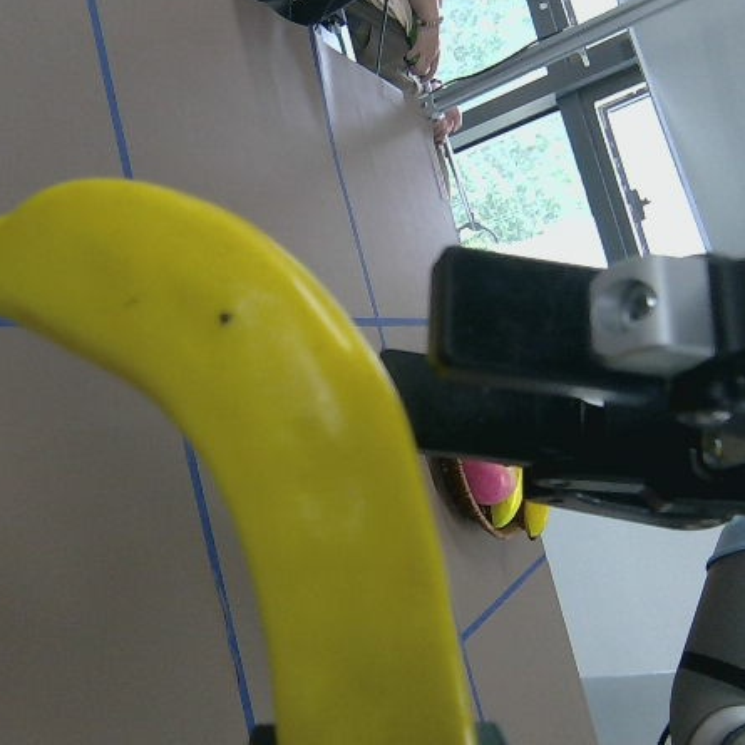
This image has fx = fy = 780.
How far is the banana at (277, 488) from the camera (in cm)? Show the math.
True span ≈ 12.6 cm
Opposite edges: (7, 214), (466, 681)
Span in the image = √((466 - 7)² + (681 - 214)²) = 655 px
Distance from the camera = focal length · true span / span in the image = 780 · 12.6 / 655 = 15.0 cm
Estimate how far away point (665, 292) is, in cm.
10.6
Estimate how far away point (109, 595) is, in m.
0.516
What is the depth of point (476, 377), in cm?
11.8
